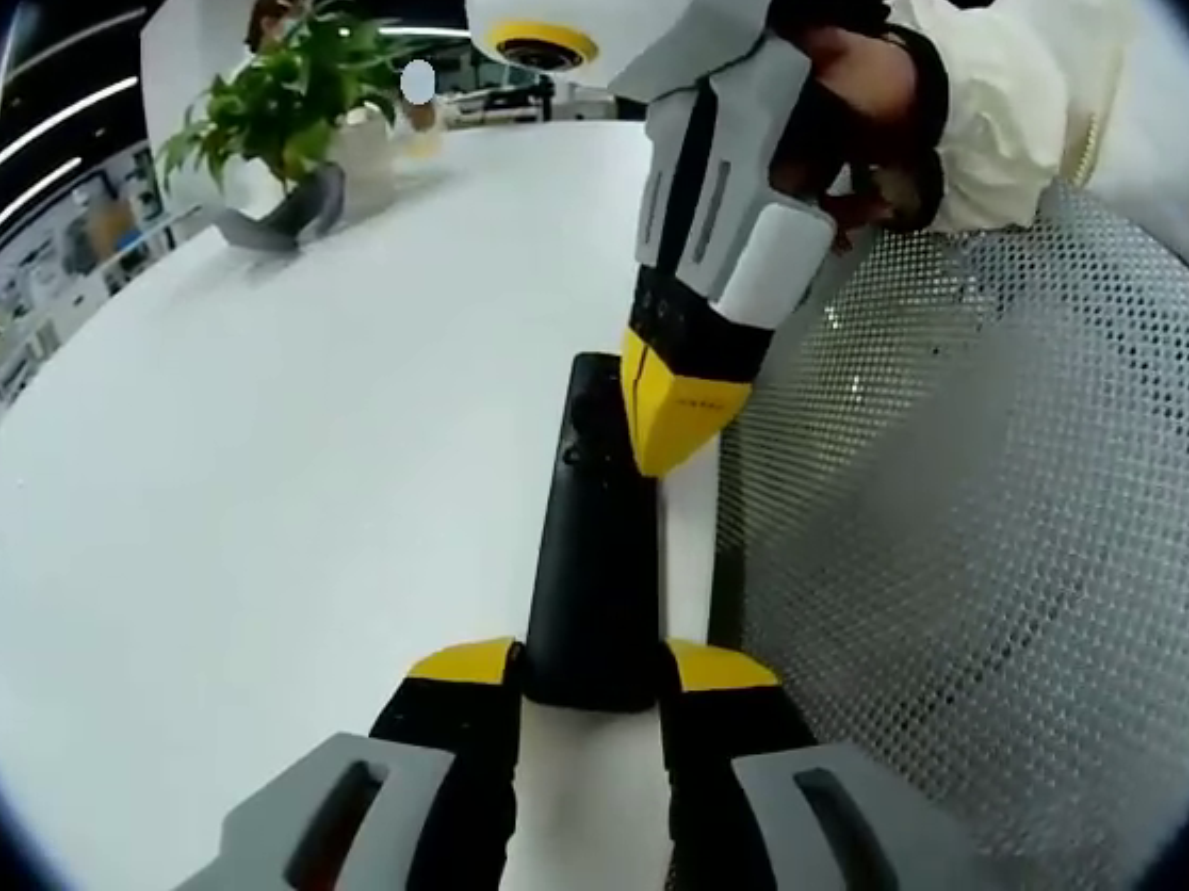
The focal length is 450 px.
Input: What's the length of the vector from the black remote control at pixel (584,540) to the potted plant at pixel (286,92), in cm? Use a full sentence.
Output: The direct distance between the black remote control at pixel (584,540) and the potted plant at pixel (286,92) works out to 58.0 cm.
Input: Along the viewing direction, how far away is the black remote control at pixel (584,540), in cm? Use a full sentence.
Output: Looking through the camera, the black remote control at pixel (584,540) is about 14.1 cm away.
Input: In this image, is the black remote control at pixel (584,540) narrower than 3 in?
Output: yes
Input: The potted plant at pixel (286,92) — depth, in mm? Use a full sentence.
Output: The distance from the camera to the potted plant at pixel (286,92) is 329 mm.
